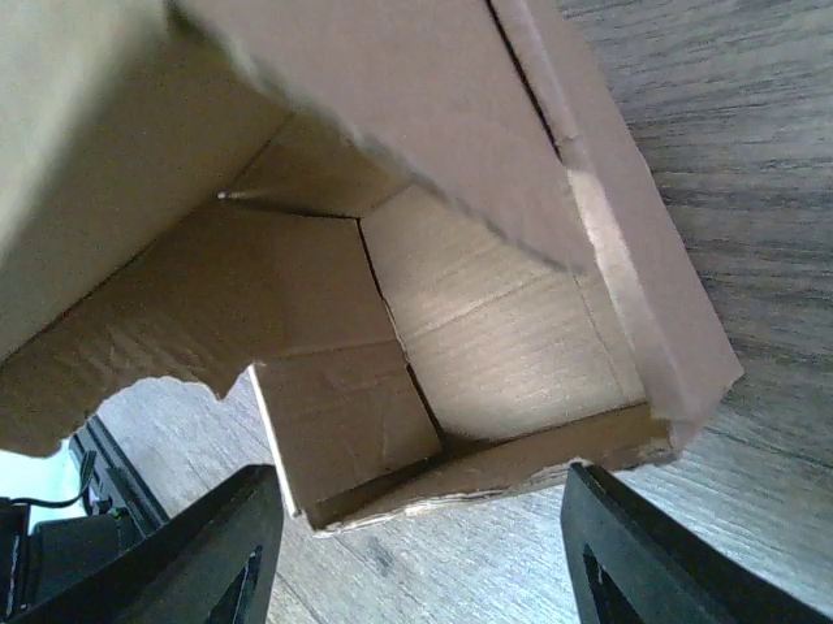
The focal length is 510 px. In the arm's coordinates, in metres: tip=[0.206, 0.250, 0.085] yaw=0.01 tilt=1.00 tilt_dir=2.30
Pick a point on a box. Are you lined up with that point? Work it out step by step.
Box: pixel (322, 247)
Spot straight below the gripper: (486, 489)
Error right in the picture ≈ -0.057 m
Error up in the picture ≈ 0.070 m
Picture right, in the arm's axes = (cos(yaw), sin(yaw)) = (cos(0.01), sin(0.01)) = (1.000, 0.010)
Picture up, in the arm's axes = (-sin(yaw), cos(yaw)) = (-0.010, 1.000)
Move = error right × picture right + error up × picture up = -0.057 × (1.000, 0.010) + 0.070 × (-0.010, 1.000) = (-0.058, 0.069) m
Target = tip + move = (0.206, 0.250) + (-0.058, 0.069) = (0.148, 0.319) m
Distance to move = √((-0.058)² + 0.069²) = 0.090 m
Lined up (within 0.02 m)? 0.090 ≥ 0.02, so no
